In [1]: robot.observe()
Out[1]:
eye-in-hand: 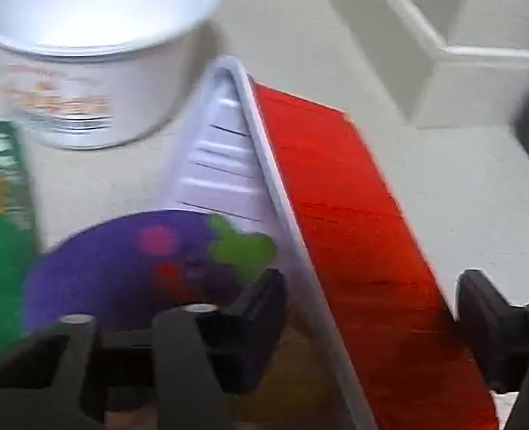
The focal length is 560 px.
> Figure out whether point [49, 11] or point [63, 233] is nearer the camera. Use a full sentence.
The nearer to the camera, of point [63, 233] and point [49, 11], is point [63, 233].
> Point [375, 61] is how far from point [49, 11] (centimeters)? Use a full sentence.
The direct distance between point [49, 11] and point [375, 61] works out to 23.8 cm.
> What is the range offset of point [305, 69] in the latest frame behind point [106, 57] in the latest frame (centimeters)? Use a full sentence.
Behind point [106, 57] in the latest frame, at a greater camera distance, sits point [305, 69] in the latest frame, by 14.5 cm.
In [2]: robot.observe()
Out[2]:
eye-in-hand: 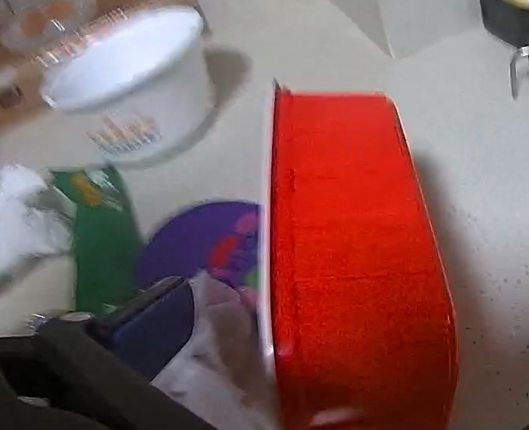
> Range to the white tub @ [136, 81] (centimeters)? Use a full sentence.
Along the camera's viewing axis, the white tub @ [136, 81] is 39.9 cm out.
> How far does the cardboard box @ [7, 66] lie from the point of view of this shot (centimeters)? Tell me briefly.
The depth of the cardboard box @ [7, 66] is 59.1 cm.
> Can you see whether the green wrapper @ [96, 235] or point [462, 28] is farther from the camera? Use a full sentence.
In this photo, of the green wrapper @ [96, 235] and point [462, 28], the more distant one is point [462, 28].
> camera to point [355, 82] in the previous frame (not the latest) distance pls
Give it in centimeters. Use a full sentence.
The camera is separated from point [355, 82] in the previous frame (not the latest) by 39.8 cm.
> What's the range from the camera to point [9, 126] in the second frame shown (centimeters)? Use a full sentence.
Point [9, 126] in the second frame shown lies at roughly 62.3 cm from the camera.
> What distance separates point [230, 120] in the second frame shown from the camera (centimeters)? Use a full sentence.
The distance from the camera to point [230, 120] in the second frame shown is 46.7 cm.
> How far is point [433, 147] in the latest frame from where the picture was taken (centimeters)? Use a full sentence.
In camera coordinates, point [433, 147] in the latest frame has a depth of 35.5 cm.
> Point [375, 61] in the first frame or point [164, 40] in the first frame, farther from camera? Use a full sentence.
Comparing point [164, 40] in the first frame and point [375, 61] in the first frame, the more distant object is point [375, 61] in the first frame.
